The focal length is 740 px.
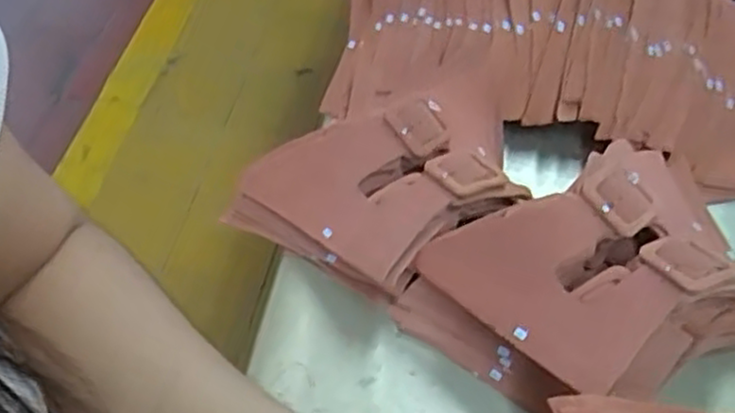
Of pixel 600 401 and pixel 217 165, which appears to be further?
pixel 217 165

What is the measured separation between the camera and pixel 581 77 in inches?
24.39

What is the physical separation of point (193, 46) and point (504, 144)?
1.323m

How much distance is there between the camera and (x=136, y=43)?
1.899m

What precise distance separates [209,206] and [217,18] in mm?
531

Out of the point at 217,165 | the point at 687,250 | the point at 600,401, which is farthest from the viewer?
the point at 217,165

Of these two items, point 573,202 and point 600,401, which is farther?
point 573,202

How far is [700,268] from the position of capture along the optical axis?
45.8 centimetres

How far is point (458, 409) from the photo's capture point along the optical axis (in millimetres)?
507

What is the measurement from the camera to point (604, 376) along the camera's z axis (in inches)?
17.02

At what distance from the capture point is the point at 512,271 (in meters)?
0.482

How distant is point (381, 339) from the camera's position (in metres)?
0.539

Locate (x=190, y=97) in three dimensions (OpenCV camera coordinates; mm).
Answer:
(-405, -247, 1684)

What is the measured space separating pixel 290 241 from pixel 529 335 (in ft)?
0.653

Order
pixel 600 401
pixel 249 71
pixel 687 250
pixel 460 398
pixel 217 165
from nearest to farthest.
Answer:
pixel 600 401 → pixel 687 250 → pixel 460 398 → pixel 217 165 → pixel 249 71

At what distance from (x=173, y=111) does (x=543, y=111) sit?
121.1 centimetres

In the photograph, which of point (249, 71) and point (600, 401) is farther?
point (249, 71)

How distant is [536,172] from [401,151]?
0.153 metres

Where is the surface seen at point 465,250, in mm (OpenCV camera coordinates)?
(65, 30, 494)

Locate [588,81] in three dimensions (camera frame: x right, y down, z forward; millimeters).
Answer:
(180, -102, 619)

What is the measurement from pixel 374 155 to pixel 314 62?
1177 mm

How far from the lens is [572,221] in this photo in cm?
48.5

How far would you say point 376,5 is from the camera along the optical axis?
2.345 feet
